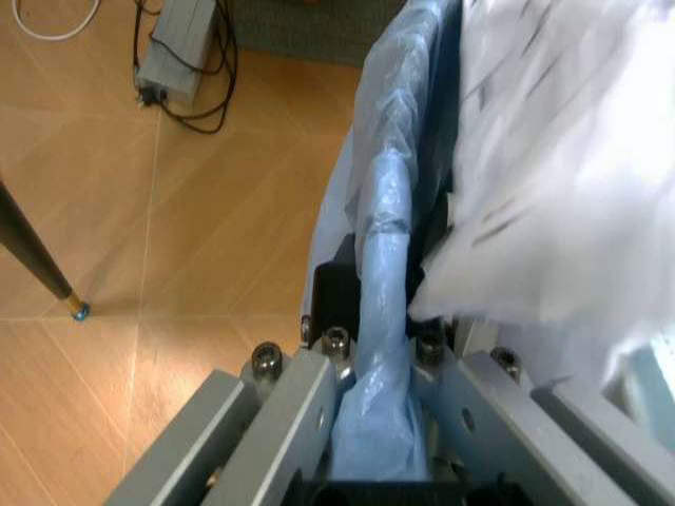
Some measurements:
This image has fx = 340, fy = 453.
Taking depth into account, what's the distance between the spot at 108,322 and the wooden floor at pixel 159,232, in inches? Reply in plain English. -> Straight-line distance, the spot at 108,322 to the wooden floor at pixel 159,232: 7.3 in.
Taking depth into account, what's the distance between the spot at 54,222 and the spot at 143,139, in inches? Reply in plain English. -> Straight-line distance, the spot at 54,222 to the spot at 143,139: 9.6 in.
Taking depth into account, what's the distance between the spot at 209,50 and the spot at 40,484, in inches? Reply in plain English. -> Straight-line distance, the spot at 209,50 to the spot at 40,484: 33.5 in.
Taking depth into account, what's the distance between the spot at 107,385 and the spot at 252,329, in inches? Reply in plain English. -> Straight-line distance, the spot at 107,385 to the spot at 252,329: 12.3 in.
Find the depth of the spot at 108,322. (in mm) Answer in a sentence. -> In this image, the depth of the spot at 108,322 is roughly 754 mm.
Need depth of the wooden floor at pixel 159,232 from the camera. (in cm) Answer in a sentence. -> The depth of the wooden floor at pixel 159,232 is 82.3 cm.
